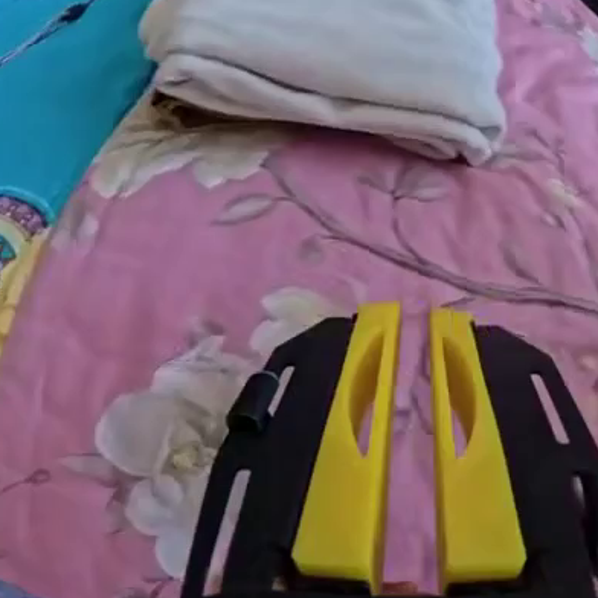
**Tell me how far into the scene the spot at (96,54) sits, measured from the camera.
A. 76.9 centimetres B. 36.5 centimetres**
B

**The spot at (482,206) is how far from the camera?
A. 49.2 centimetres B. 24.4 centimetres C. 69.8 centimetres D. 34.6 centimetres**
B

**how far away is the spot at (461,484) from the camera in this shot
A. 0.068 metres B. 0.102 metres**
A

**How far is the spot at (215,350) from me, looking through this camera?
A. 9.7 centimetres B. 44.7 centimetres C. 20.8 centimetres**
C

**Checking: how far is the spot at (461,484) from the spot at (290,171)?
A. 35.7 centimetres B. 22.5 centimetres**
B

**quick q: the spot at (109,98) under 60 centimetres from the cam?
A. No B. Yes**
B

